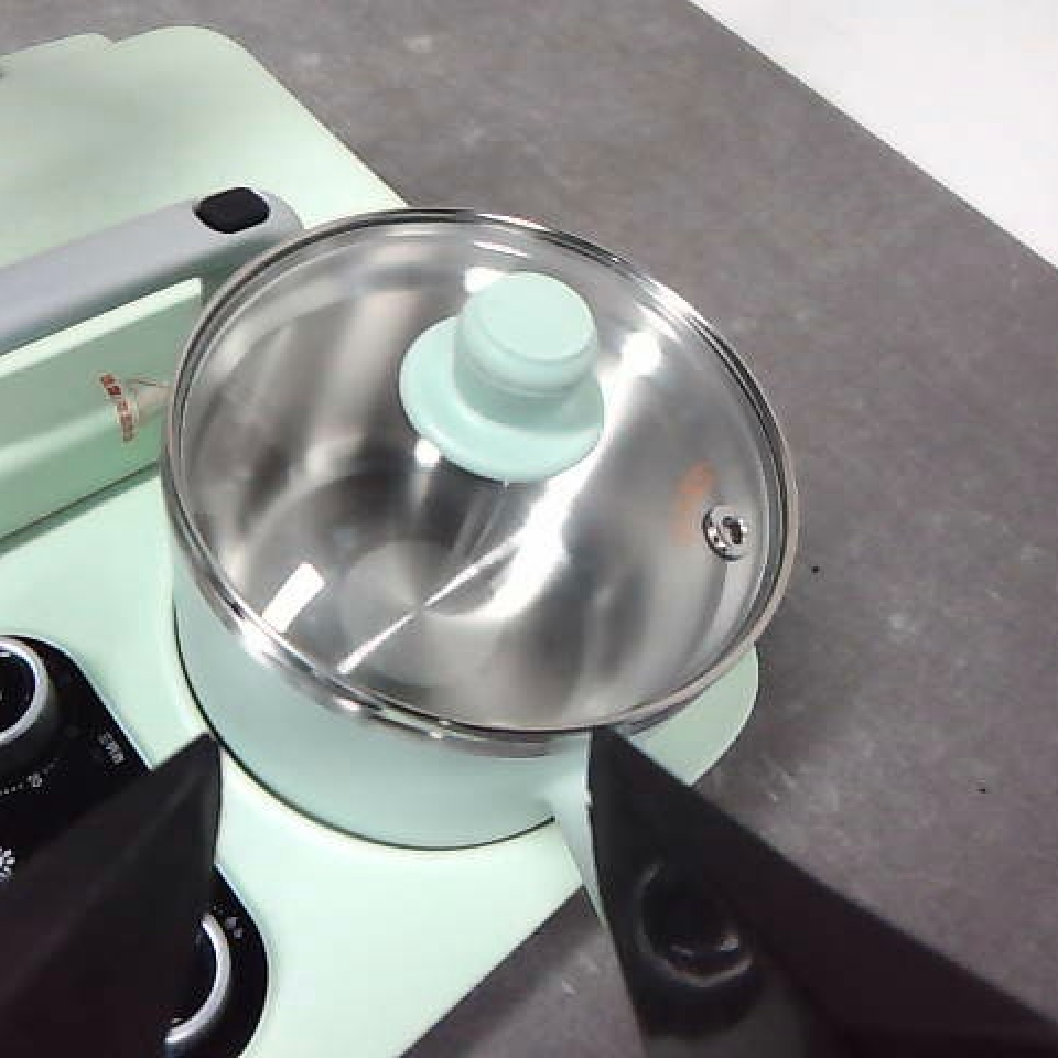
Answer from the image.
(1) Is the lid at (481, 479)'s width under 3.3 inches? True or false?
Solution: False
